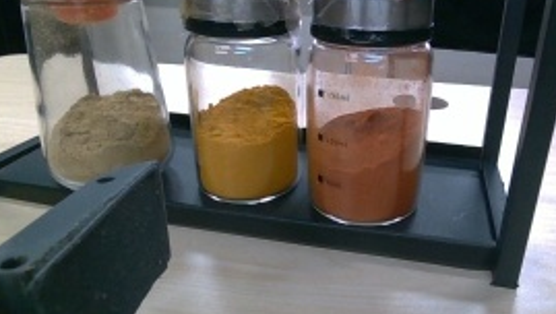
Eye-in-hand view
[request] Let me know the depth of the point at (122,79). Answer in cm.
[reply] 26.1
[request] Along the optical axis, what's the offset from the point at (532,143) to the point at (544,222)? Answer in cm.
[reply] 9.3
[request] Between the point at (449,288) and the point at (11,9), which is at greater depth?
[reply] point at (11,9)
